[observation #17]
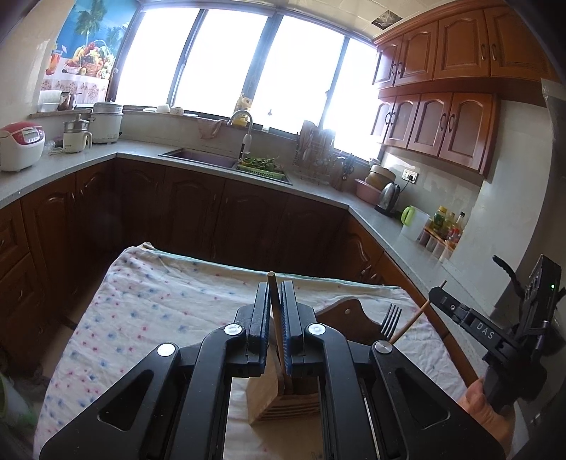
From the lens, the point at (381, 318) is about 45.4 centimeters away.
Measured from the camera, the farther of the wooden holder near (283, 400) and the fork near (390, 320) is the fork.
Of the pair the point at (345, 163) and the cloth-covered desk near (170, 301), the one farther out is the point at (345, 163).
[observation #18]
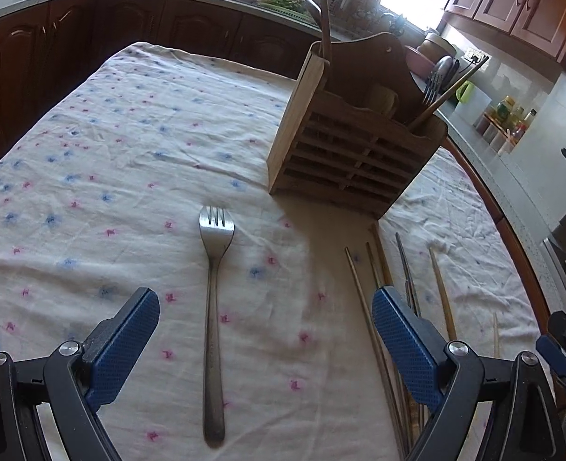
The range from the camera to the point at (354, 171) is 27.1 centimeters.
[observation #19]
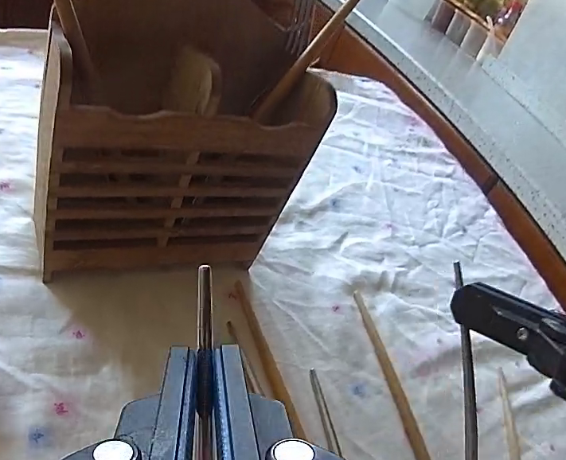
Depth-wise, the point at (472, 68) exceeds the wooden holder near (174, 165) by 68.8 centimeters.
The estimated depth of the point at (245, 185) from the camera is 27.5 centimeters.
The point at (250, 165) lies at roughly 26.3 centimeters from the camera.
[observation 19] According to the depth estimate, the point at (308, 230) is 39.5 centimeters from the camera.
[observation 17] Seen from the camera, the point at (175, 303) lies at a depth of 34.6 centimeters.
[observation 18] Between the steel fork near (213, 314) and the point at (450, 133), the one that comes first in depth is the steel fork near (213, 314).
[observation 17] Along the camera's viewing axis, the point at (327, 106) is 160.9 centimeters out.
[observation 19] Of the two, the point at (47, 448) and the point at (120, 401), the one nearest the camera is the point at (47, 448).
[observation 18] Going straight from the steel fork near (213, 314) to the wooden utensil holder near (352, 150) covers 18.3 centimeters.
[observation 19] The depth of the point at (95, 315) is 25.6 centimeters.
